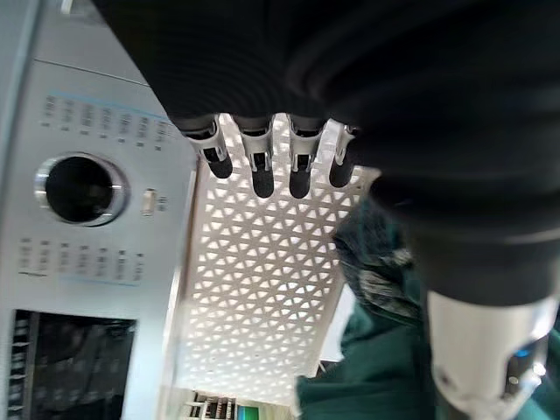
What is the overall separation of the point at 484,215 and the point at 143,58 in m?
0.09

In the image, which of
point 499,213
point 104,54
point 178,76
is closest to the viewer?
point 499,213

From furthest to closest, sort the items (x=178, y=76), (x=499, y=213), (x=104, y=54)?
(x=104, y=54), (x=178, y=76), (x=499, y=213)

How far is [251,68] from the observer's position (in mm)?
68

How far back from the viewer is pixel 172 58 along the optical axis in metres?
0.07

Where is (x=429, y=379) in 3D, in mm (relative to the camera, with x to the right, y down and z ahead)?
(81, 87, 155)

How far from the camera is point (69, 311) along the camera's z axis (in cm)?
23.8

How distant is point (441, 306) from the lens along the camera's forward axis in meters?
0.07

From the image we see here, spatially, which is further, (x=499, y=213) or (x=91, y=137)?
(x=91, y=137)

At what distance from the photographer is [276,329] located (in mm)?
288

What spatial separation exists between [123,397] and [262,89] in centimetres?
31.6

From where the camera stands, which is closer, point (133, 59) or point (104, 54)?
point (133, 59)

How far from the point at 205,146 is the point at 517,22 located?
0.390 feet

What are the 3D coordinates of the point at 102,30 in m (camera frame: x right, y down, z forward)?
(-0.148, -0.158, 0.218)

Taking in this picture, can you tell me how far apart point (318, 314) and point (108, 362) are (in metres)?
0.20

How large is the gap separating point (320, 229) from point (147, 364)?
0.699 feet

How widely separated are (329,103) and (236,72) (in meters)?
0.03

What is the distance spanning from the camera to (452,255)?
2.50 inches

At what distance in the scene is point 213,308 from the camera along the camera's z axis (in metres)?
0.27

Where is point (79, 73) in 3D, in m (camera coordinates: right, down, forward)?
(-0.166, -0.122, 0.218)

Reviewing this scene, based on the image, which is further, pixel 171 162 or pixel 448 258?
pixel 171 162

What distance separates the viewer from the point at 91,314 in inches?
9.57

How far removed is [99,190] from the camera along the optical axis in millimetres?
220
